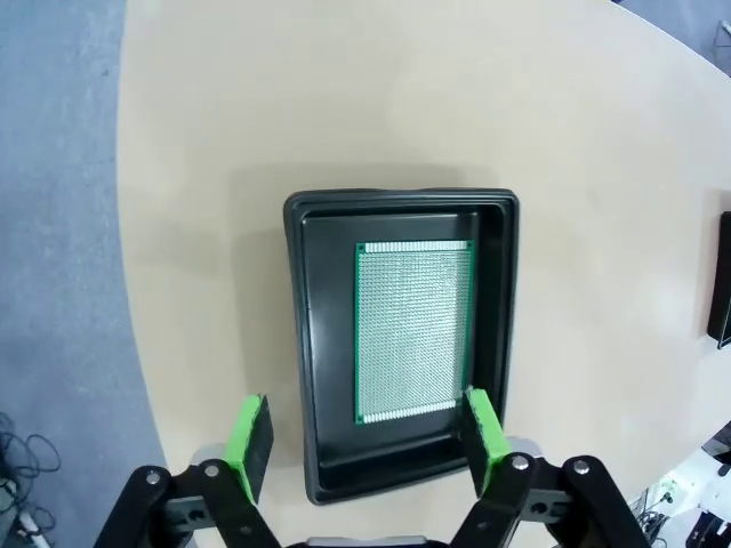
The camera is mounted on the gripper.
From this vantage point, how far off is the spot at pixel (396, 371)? 264 mm
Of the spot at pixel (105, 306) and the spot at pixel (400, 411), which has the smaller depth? the spot at pixel (400, 411)
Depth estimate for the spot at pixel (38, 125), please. 798 mm
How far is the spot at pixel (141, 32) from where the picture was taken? 174 mm
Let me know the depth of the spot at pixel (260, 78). 203 mm
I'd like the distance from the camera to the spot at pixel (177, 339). 220 mm
